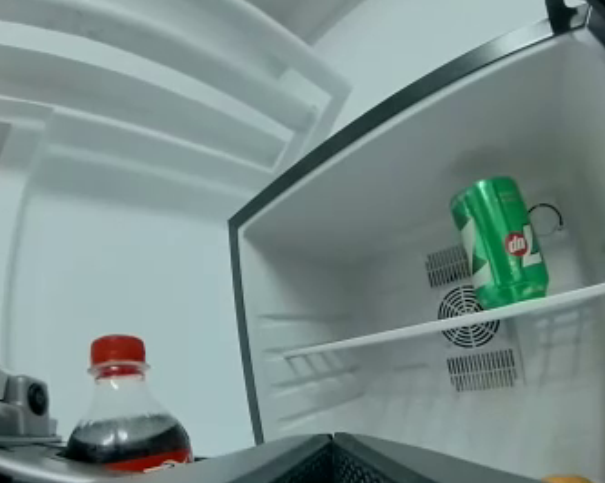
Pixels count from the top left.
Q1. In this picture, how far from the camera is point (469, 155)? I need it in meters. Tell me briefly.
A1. Roughly 0.230 metres.

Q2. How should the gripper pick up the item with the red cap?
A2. grip gently around its body, keeping it upright

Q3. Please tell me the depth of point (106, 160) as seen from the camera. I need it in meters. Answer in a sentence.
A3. Its depth is about 0.831 metres.

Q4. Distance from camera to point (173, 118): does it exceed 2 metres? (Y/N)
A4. N

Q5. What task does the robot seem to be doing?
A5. putting in or taking out fridge items

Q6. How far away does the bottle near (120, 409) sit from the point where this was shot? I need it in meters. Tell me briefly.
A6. Around 0.091 metres.

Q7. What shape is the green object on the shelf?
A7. a cylinder

